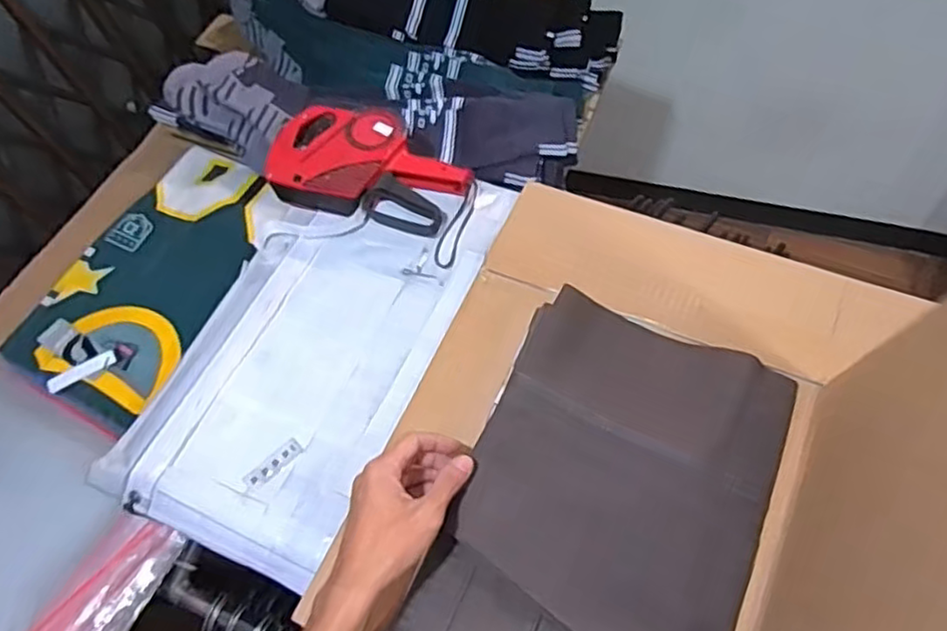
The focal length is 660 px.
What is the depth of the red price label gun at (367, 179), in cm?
76.1
